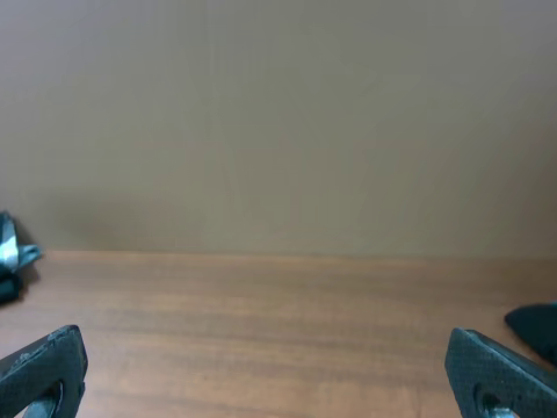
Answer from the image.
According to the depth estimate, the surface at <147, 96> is 59.3 cm from the camera.
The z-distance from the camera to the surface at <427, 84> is 51.6 cm.
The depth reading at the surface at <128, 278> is 61.0 cm.
